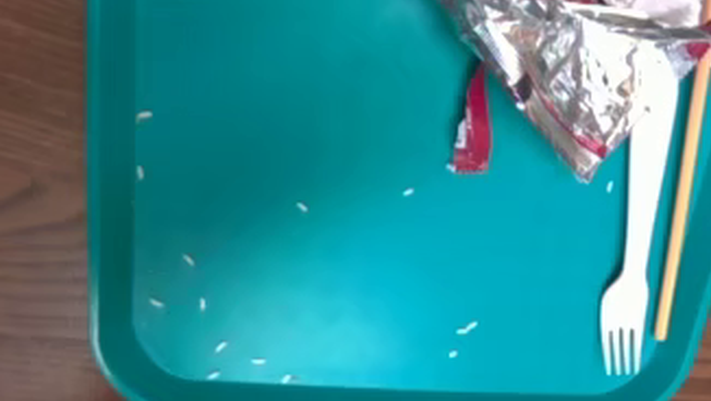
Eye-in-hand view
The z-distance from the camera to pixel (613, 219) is 34cm.
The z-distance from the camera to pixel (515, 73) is 28cm.
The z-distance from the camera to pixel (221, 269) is 34cm.
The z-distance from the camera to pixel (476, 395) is 37cm.
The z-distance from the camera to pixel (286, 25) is 31cm.
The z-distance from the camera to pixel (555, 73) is 28cm.
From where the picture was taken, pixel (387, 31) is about 31cm away.
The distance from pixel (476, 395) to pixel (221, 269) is 15cm.
